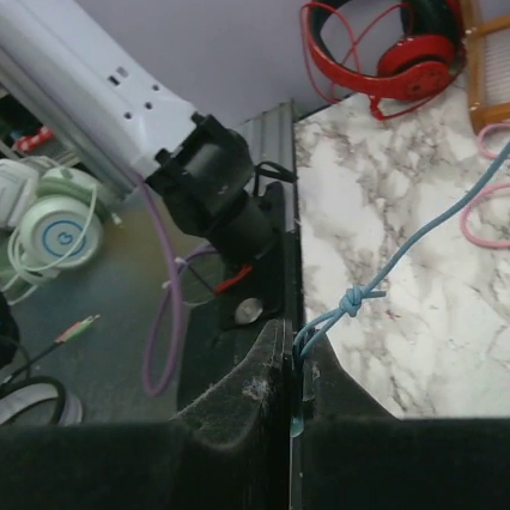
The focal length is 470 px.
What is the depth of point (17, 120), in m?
2.303
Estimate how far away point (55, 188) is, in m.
0.646
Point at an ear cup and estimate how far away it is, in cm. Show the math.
Location: (423, 58)
Edges: (377, 67), (449, 67)
Apparent size = 449 - 377 = 72 px
True size ≈ 7.7 cm
Depth = focal length · true size / apparent size = 470 · 7.7 / 72 = 50.3 cm
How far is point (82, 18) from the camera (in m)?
0.348
